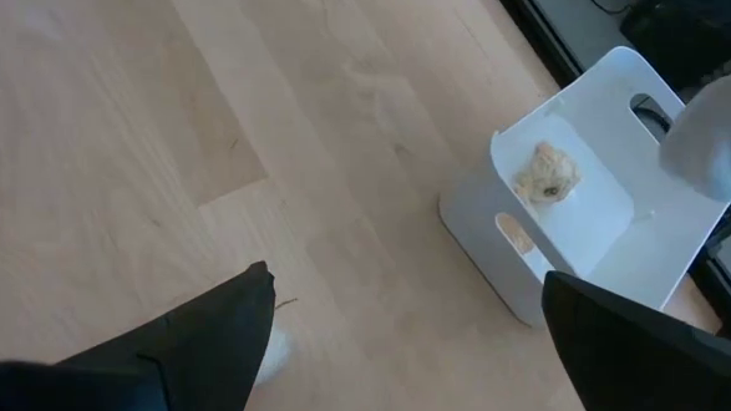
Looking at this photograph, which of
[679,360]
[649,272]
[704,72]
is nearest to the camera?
[679,360]

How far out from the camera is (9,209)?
0.215 metres

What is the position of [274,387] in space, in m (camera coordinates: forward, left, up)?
(0.222, 0.050, -0.101)

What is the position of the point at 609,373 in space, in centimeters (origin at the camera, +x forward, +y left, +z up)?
(8.0, -5.0, -3.4)

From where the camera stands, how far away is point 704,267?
1.120 feet

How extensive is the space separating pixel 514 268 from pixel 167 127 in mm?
236

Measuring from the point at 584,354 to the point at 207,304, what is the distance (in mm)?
81

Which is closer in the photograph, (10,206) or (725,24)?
(725,24)

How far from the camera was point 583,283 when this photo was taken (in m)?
0.095

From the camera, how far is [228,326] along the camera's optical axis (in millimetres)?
77

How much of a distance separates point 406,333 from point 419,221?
3.08 inches

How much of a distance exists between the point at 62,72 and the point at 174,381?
26.6 cm

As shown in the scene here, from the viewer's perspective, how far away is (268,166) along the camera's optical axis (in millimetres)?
268

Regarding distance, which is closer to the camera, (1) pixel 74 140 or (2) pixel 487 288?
(1) pixel 74 140

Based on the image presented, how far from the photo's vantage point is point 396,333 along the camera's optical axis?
0.832 ft

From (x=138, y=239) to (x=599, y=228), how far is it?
34.2 cm

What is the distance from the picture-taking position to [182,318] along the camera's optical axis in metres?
0.072

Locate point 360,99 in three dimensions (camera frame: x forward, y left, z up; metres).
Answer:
(0.311, 0.004, 0.081)

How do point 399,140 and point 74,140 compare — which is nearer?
point 74,140

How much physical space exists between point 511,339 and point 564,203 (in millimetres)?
128

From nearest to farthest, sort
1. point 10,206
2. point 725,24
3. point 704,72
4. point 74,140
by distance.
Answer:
point 725,24, point 10,206, point 74,140, point 704,72

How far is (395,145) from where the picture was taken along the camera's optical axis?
1.002ft

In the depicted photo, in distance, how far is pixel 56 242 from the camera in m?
0.216
